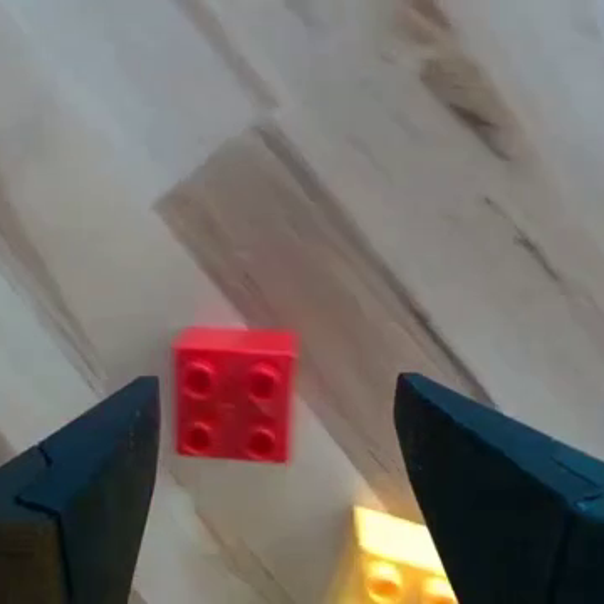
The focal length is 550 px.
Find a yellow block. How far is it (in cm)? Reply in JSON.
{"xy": [401, 556], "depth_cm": 15.1}
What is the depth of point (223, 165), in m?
0.149
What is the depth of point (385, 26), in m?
0.135
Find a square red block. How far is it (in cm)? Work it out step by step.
Pixel: (235, 393)
Edge pixels: (175, 389), (294, 397)
Span in the image = √((294 − 175)² + (397 − 389)²) = 119 px
Actual span ≈ 3.2 cm
Distance = focal length × actual span / span in the image = 550 × 3.2 / 119 = 14.8 cm
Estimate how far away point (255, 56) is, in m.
0.141
